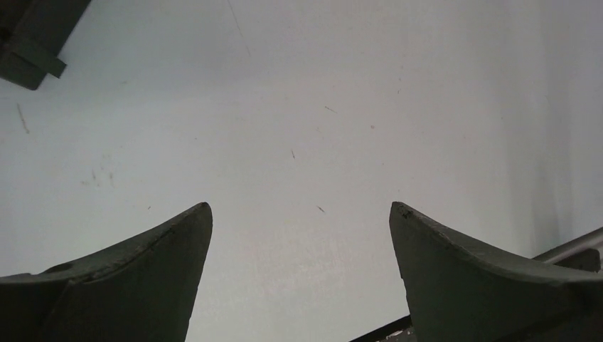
distance the surface at (45, 84) to the surface at (424, 277): 32.6 centimetres.
depth to the surface at (45, 84): 26.1 centimetres.
depth excess of the surface at (538, 95) over the surface at (224, 73): 15.0 centimetres.
distant one of the surface at (203, 313), the surface at (424, 277): The surface at (203, 313).
measured depth of the surface at (376, 65): 36.6 centimetres.
